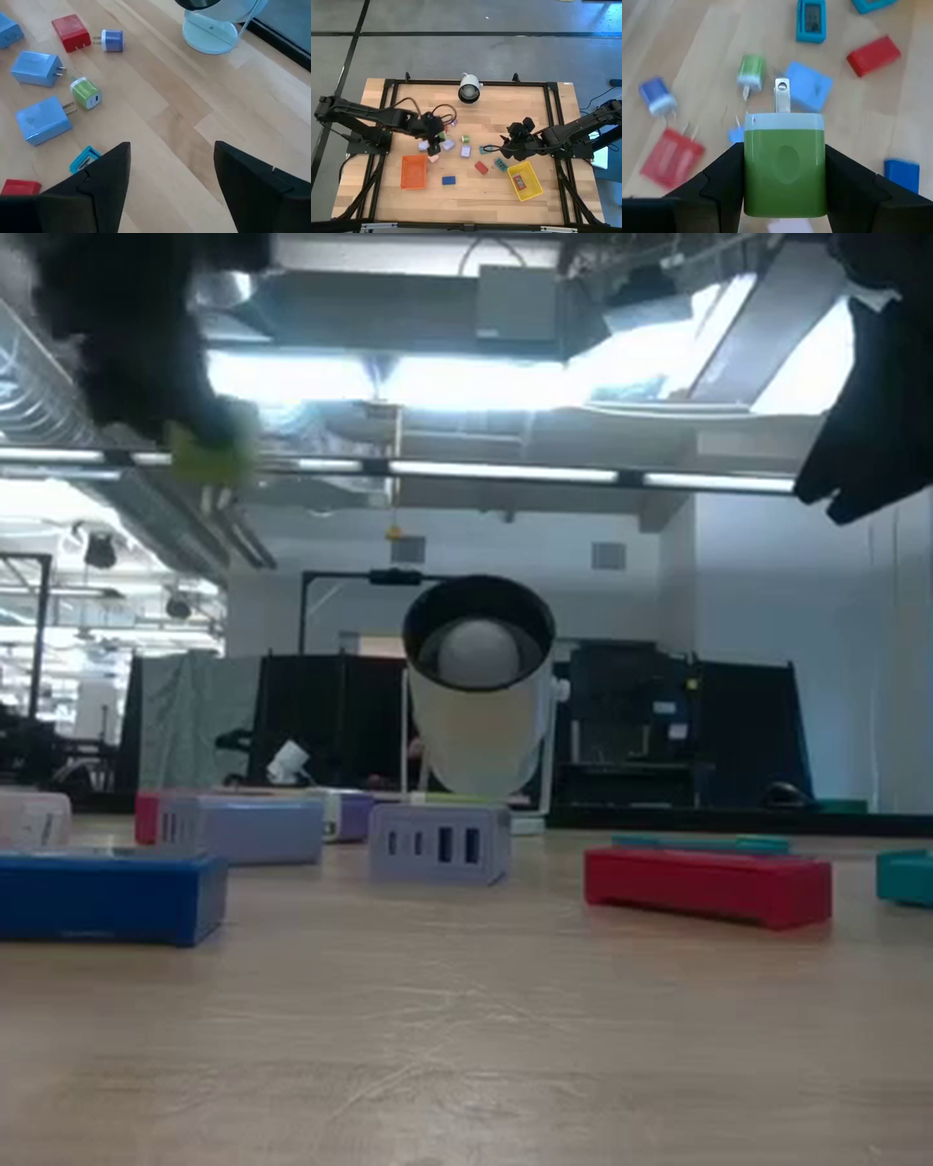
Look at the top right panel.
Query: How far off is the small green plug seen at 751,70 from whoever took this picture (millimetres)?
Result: 268 millimetres.
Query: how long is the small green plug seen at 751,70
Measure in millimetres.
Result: 49 millimetres.
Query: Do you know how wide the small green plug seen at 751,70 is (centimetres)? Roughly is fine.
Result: 3 centimetres.
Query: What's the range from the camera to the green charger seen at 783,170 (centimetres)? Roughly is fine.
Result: 8 centimetres.
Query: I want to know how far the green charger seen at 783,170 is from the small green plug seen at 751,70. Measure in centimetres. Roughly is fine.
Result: 20 centimetres.
